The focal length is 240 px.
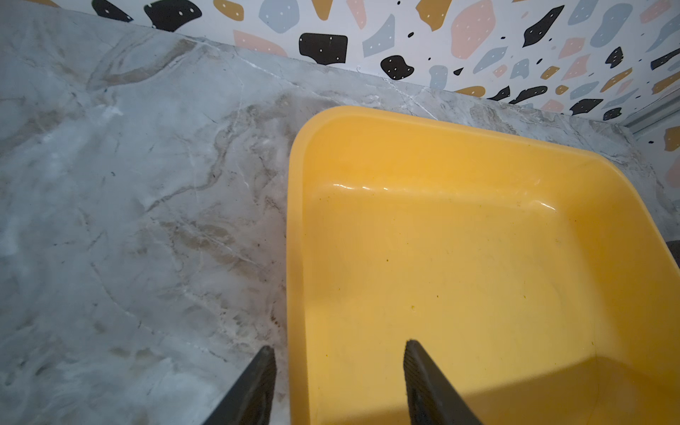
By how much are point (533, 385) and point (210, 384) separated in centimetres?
24.2

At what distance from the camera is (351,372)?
151 millimetres

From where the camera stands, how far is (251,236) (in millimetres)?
181

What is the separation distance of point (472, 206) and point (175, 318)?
258 mm

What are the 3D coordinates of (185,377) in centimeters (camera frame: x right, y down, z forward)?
(-9.0, 8.8, 14.3)

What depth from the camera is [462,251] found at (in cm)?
21.0

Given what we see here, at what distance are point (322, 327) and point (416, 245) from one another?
0.324 feet

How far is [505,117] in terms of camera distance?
344 mm

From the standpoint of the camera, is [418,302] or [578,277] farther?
[578,277]

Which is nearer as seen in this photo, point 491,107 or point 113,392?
point 113,392

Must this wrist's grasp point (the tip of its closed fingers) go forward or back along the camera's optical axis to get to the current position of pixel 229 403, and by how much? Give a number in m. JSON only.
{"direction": "back", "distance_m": 0.029}

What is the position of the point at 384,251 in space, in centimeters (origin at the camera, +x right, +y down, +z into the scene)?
(3.8, 2.2, 18.7)

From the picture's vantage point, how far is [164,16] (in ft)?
0.71

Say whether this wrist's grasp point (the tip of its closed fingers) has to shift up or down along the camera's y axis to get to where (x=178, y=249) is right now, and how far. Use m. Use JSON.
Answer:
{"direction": "up", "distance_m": 0.032}

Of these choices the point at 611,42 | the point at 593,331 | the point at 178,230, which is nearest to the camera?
the point at 178,230

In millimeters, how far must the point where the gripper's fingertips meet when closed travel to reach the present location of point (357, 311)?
71

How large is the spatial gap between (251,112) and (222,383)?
200mm

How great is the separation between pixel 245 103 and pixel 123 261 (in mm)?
152

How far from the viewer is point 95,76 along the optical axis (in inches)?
7.32

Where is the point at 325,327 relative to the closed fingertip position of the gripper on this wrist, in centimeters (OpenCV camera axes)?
(-0.7, 1.4, 5.9)

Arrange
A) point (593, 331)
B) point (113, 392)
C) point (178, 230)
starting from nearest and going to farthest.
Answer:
point (113, 392)
point (178, 230)
point (593, 331)

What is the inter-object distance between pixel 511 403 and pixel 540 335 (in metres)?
0.07

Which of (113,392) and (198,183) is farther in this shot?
(198,183)

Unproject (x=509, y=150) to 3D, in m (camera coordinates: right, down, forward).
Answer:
(0.142, -0.054, 0.195)

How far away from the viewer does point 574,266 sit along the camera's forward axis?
248 mm

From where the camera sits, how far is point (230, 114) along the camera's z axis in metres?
0.21

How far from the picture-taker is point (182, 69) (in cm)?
21.2
